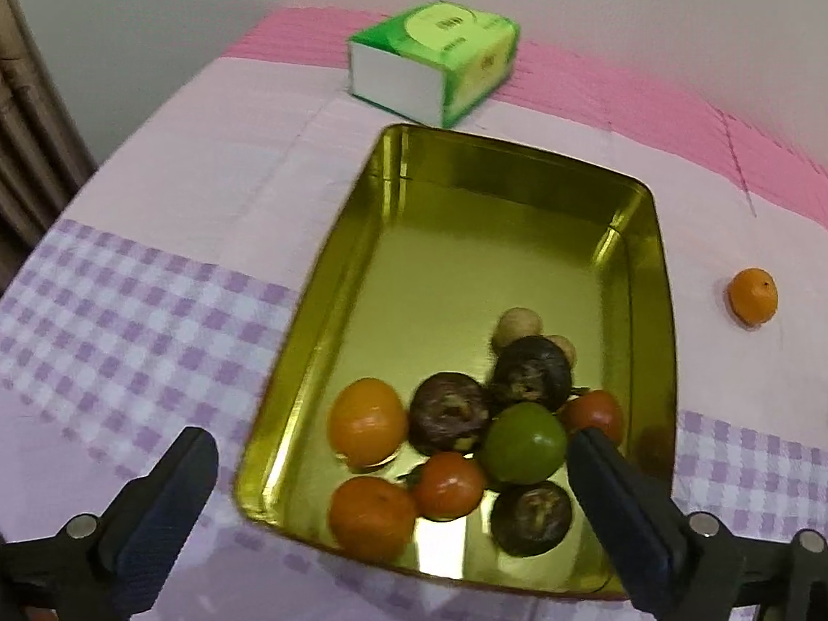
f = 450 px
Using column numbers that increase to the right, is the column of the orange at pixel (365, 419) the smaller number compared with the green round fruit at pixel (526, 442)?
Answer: Yes
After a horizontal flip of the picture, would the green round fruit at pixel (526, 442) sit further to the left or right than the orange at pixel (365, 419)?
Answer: Left
